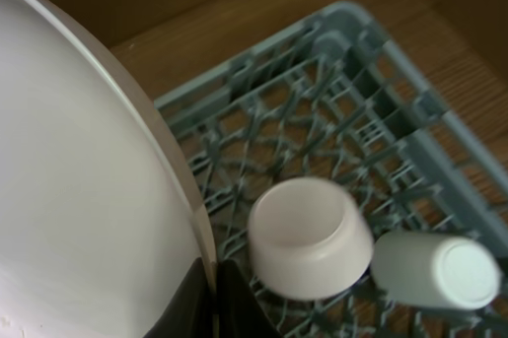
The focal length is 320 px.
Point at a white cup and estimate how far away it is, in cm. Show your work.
Location: (310, 237)
Edges: (276, 185), (335, 293)
Size in pixels = sqrt((335 - 276)^2 + (293 - 185)^2) = 123 px
Actual size: about 10.6 cm
Depth = focal length * actual size / size in pixels = 320 * 10.6 / 123 = 27.6 cm
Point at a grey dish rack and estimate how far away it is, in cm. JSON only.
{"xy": [319, 105], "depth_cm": 40.6}
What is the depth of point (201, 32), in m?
0.450
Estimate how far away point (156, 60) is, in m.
0.438
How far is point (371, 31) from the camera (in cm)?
34.3
